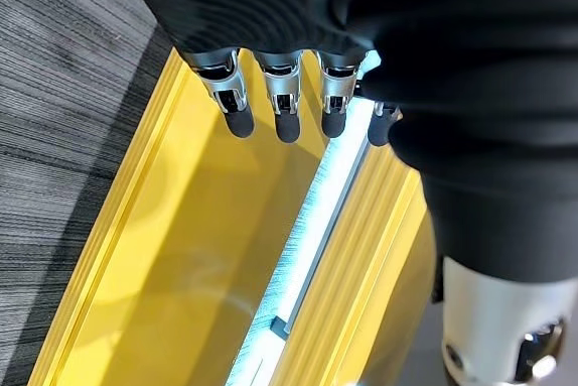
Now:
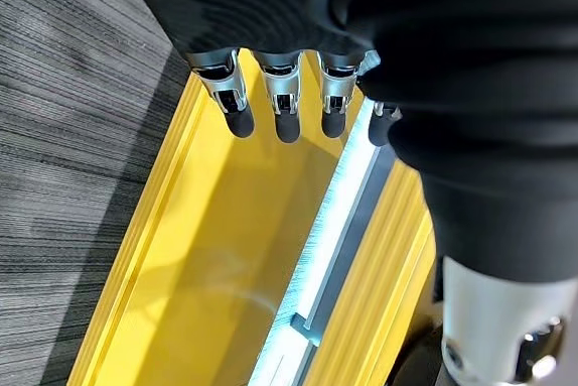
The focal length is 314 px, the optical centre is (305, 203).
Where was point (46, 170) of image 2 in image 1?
[10, 163]
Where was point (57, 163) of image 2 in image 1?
[22, 156]
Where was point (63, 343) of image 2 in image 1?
[26, 345]
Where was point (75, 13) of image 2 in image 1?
[44, 0]
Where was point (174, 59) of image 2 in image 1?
[151, 53]
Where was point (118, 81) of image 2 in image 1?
[89, 72]
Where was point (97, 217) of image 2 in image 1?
[64, 213]
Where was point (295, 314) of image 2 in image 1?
[275, 318]
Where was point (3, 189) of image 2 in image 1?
out of view
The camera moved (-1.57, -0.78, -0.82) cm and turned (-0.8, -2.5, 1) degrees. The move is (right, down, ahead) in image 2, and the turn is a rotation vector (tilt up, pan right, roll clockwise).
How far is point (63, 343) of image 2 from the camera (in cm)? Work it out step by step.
In image 1: (26, 345)
Lens distortion: small
With the camera's turn undone = (26, 345) rotated by (0.8, 2.5, -1) degrees = (54, 339)
Disparity in x = 54 - 63 = -9 px, too small to triangulate
Depth ≈ 59.5 cm
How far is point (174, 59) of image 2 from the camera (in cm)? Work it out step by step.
In image 1: (151, 53)
Lens distortion: small
With the camera's turn undone = (151, 53) rotated by (0.8, 2.5, -1) degrees = (164, 53)
Disparity in x = 164 - 174 = -10 px
Pixels from centre = 164 - 305 = -141 px
Depth = (focal length · move right - pixels from centre · move ahead) / disparity = (314 · (-1.57) - (-141) · (-0.82)) / (-10) = (-492.98 - 115.62) / (-10) = -608.6 / (-10) = 60.9 cm
